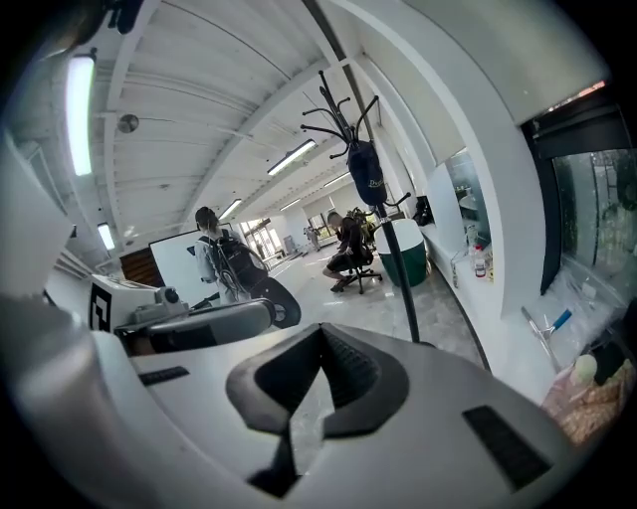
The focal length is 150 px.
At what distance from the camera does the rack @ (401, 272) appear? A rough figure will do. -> approximately 0.7 metres
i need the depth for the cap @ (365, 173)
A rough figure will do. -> approximately 0.6 metres
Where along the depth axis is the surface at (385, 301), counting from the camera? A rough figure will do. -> approximately 1.6 metres
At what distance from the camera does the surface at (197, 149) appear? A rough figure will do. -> approximately 1.7 metres
